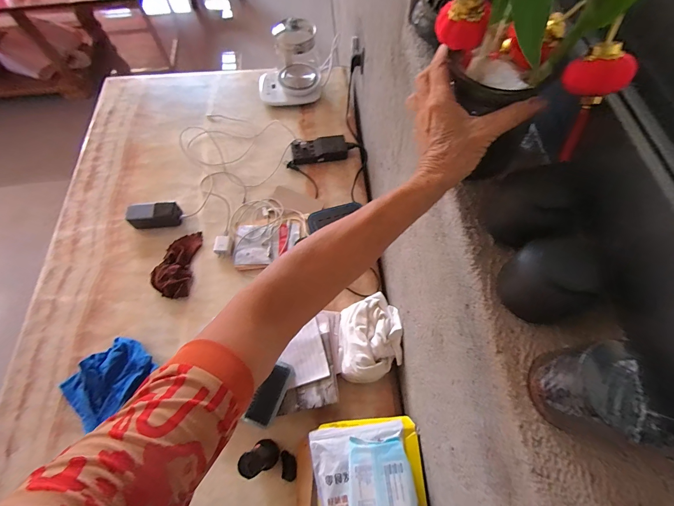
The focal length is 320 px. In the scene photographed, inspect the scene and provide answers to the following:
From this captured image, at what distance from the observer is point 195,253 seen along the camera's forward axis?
86.4 cm

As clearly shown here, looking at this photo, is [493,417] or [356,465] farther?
[356,465]

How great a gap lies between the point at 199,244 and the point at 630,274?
86.4cm

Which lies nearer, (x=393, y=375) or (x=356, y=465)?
(x=356, y=465)

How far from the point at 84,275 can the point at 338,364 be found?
2.255ft

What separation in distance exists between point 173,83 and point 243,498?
122.7 centimetres

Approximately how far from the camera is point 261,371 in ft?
0.817

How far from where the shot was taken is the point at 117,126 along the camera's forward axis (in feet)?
3.573

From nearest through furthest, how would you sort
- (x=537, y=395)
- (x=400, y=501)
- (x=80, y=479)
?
(x=80, y=479) → (x=537, y=395) → (x=400, y=501)

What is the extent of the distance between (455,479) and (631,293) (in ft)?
1.068

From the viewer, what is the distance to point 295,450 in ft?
2.192

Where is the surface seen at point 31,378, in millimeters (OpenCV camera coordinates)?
(-689, 283, 732)

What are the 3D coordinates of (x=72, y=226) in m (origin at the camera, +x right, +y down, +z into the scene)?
(-0.724, -0.074, 0.890)

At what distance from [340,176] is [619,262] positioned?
76.3cm

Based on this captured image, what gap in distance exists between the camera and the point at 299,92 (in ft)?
3.630

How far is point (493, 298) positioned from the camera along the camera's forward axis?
31.4 centimetres

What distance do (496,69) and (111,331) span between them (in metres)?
0.905

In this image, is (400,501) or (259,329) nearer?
(259,329)

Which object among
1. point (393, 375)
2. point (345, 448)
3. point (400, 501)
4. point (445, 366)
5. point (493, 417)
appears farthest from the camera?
point (393, 375)

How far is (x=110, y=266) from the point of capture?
85.8 cm

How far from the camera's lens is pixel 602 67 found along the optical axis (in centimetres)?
24.0

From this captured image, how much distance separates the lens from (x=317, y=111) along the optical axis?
43.11 inches

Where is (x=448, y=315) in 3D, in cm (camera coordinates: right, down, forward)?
(14.3, 8.0, 41.6)
